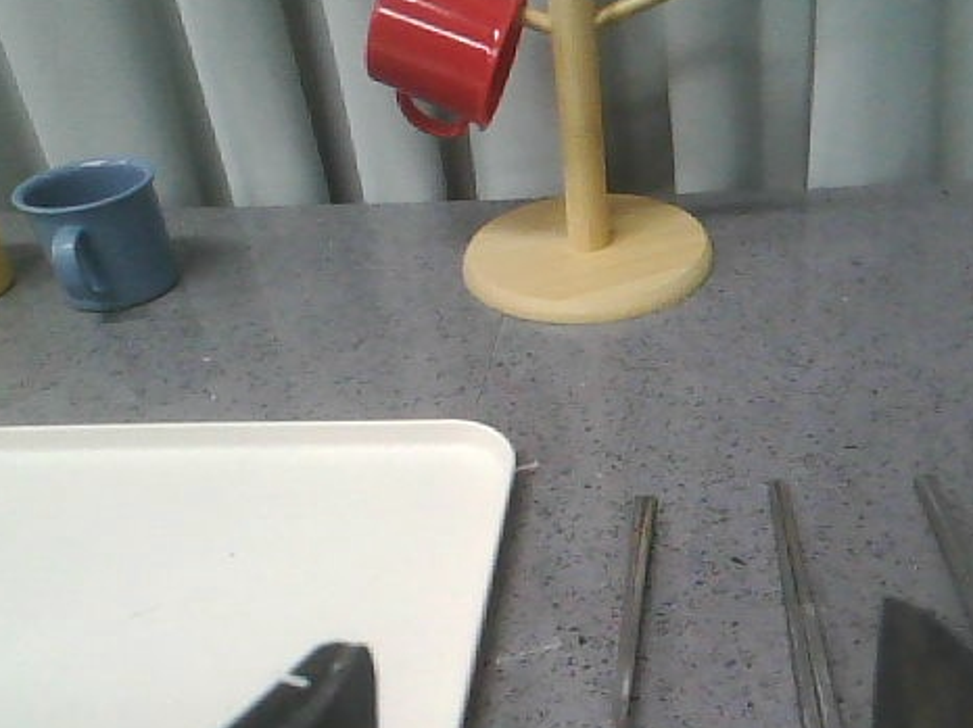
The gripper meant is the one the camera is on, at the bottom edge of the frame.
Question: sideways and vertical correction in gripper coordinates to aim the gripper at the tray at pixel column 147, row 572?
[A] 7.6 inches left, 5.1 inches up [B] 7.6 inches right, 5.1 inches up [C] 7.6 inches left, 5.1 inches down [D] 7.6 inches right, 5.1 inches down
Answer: C

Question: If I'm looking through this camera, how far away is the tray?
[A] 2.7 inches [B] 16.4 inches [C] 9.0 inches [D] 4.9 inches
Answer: B

